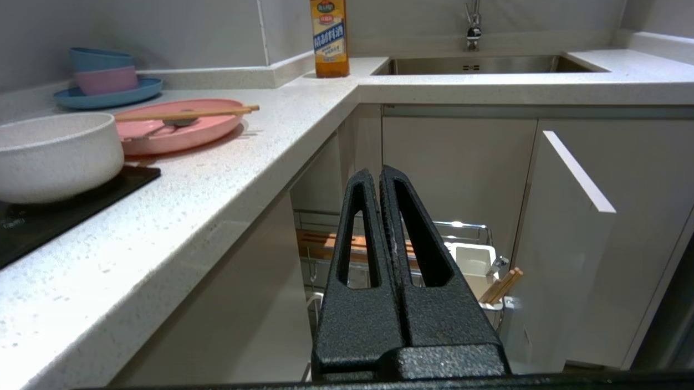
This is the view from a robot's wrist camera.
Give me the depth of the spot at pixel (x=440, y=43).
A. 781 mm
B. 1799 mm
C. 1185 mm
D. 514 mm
C.
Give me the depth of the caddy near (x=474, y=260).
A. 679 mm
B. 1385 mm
A.
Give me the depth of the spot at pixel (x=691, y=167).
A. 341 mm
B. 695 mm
B.
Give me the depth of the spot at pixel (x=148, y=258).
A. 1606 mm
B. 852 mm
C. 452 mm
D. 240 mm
D.
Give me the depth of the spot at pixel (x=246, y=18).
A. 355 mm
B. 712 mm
B.
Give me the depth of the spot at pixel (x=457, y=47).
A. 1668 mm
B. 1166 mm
B.
